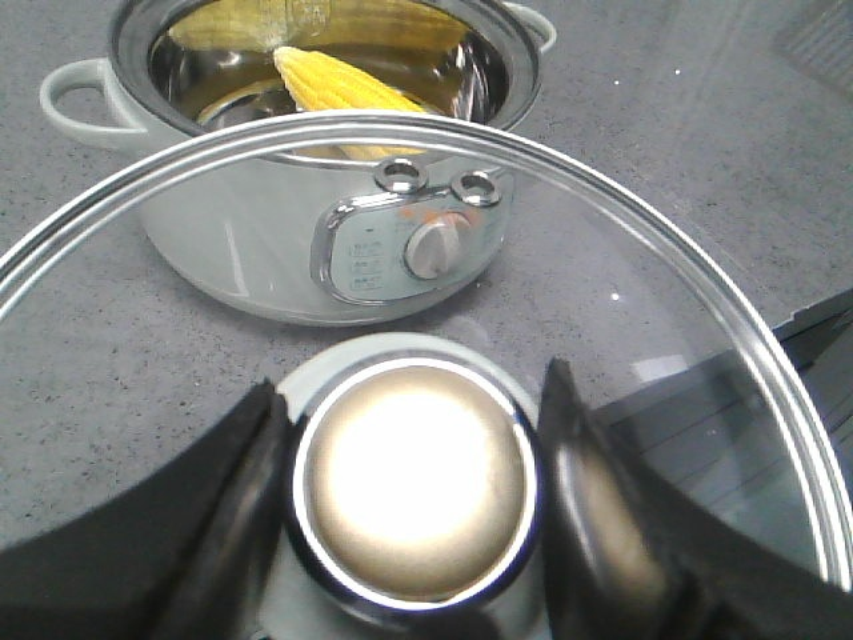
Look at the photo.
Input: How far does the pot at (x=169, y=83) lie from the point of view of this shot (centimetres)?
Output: It's 38.7 centimetres away.
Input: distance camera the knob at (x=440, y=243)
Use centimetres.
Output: About 33.5 centimetres.
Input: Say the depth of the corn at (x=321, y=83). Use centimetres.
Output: It's 42.7 centimetres away.
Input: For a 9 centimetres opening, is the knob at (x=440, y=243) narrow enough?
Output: Yes.
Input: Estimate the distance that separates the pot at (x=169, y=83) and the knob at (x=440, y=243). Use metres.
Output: approx 0.193 metres
